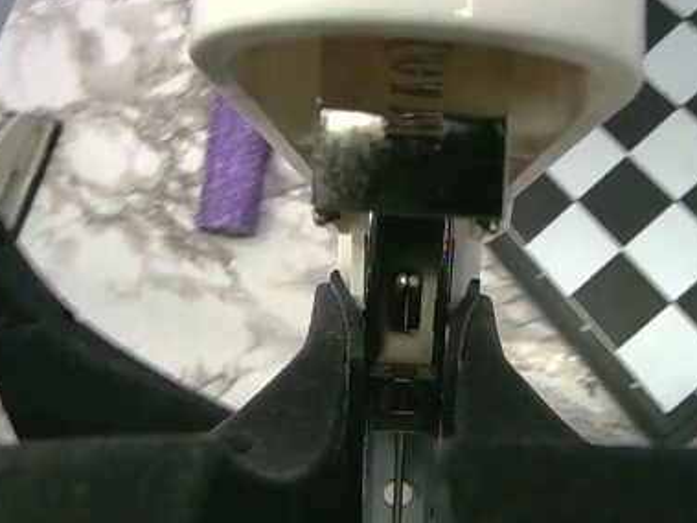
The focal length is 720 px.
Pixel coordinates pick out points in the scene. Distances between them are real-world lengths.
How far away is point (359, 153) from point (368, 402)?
3.5cm

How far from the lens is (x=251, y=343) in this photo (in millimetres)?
467

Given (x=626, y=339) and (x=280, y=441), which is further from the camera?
(x=626, y=339)

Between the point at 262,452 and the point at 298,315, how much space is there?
377 mm

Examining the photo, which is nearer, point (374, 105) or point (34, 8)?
point (374, 105)

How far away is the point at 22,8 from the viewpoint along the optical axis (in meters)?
0.704

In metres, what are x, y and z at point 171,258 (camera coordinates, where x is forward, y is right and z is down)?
(0.520, -0.120, -0.003)

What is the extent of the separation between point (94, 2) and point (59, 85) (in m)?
0.080

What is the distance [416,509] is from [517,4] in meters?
0.075

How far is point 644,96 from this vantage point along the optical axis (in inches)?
13.91

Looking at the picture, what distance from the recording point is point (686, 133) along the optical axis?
1.106 feet

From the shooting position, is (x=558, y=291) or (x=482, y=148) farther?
(x=558, y=291)

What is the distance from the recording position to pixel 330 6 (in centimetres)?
8.4

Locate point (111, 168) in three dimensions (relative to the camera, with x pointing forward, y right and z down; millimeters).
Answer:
(577, -180, -72)

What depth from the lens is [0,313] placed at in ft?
0.735

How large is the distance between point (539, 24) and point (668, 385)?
276mm

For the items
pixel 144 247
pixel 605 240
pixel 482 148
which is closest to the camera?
pixel 482 148

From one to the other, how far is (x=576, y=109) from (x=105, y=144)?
1.758ft

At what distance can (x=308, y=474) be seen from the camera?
6.5 centimetres

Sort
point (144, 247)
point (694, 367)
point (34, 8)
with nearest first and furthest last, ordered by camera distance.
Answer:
point (694, 367), point (144, 247), point (34, 8)

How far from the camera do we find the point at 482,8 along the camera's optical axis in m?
0.081

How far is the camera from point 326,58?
97mm

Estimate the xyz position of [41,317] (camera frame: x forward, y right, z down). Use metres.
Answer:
(0.224, -0.088, 0.016)
